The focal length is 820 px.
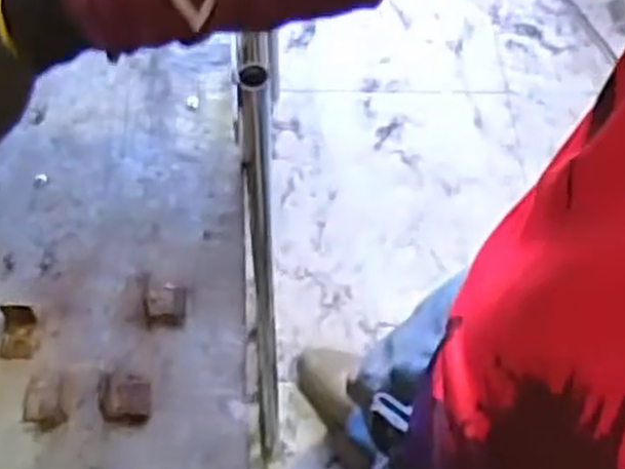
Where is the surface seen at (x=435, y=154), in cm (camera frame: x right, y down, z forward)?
(22.9, -15.2, 155.9)

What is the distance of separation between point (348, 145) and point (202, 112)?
3.339ft

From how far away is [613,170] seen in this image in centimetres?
32.5

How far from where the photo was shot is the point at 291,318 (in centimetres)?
137.6

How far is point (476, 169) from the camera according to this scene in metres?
1.554

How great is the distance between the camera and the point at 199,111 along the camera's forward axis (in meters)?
0.550

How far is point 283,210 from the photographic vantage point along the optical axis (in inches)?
57.78

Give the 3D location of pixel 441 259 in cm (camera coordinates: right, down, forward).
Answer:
(21.8, 3.9, 143.9)

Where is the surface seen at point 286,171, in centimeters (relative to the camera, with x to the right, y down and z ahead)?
(-4.8, -11.6, 150.6)

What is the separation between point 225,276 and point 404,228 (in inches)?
38.86

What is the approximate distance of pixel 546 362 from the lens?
0.339m

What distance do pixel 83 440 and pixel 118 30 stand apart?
22.3 centimetres

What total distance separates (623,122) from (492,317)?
11.3 cm

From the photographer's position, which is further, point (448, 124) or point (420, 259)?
point (448, 124)

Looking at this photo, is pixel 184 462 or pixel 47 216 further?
pixel 47 216

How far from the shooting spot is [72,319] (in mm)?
478

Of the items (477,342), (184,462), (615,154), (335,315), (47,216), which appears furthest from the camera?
(335,315)

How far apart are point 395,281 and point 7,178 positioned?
96.8 centimetres

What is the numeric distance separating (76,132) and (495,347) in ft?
1.003

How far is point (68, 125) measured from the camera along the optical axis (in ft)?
1.760

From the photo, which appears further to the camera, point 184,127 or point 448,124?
point 448,124

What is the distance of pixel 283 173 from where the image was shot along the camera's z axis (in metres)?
1.505

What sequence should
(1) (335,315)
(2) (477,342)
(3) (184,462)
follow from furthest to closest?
(1) (335,315), (3) (184,462), (2) (477,342)
